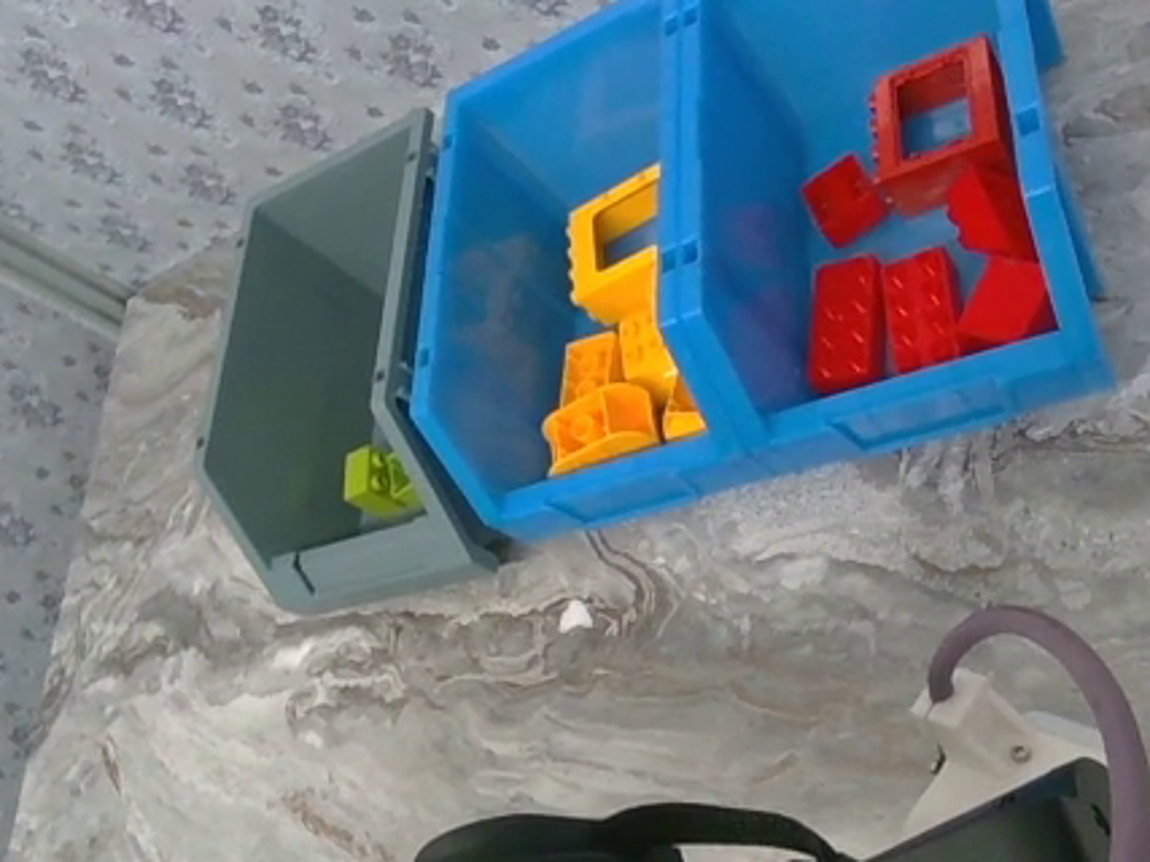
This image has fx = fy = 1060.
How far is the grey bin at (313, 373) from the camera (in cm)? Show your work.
Physical size ~ 26.1 cm
Edges: (294, 176), (363, 601)
Size in the image = sqrt((363 - 294)**2 + (601 - 176)**2) = 431 px
Distance = focal length * physical size / size in the image = 1060 * 26.1 / 431 = 64.2 cm
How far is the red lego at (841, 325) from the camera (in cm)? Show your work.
Physical size ~ 3.4 cm
Edges: (812, 325), (882, 325)
Size in the image = 882 - 812 = 70 px
Distance = focal length * physical size / size in the image = 1060 * 3.4 / 70 = 51.5 cm
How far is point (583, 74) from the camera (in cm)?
54.8
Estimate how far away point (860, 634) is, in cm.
46.9
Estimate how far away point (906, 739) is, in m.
0.443
